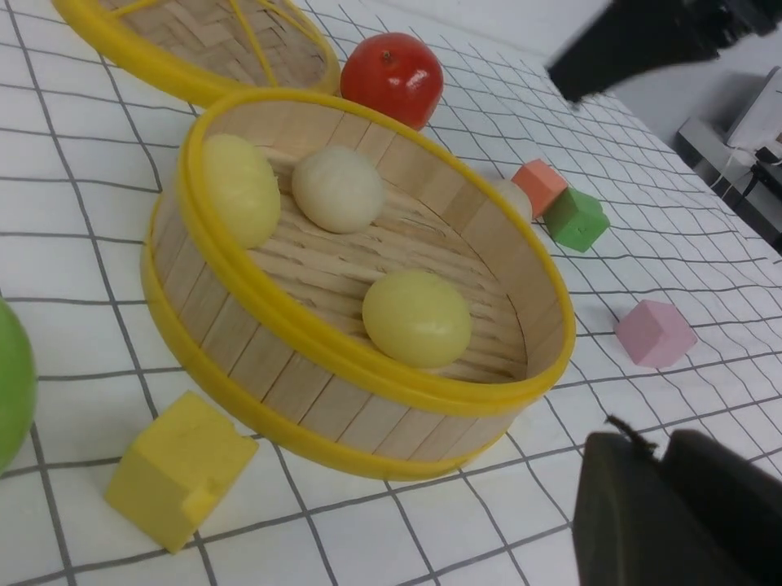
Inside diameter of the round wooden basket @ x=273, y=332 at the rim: 21 cm
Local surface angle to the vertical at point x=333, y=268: 88 deg
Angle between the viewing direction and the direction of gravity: 56 deg
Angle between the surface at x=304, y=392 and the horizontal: 88 deg
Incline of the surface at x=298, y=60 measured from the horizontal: 3 deg
